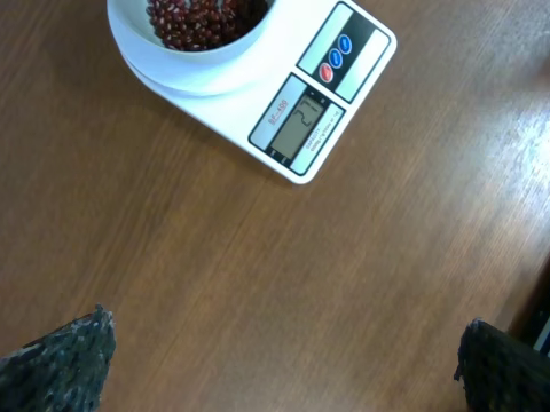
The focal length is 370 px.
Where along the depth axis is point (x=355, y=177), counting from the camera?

Roughly 13 in.

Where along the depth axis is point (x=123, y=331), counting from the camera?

Roughly 13 in.

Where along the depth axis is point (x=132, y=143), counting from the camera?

Roughly 13 in.

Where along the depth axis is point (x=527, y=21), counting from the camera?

Roughly 13 in.

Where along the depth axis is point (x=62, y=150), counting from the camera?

Roughly 13 in.

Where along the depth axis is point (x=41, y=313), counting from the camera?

Roughly 13 in.

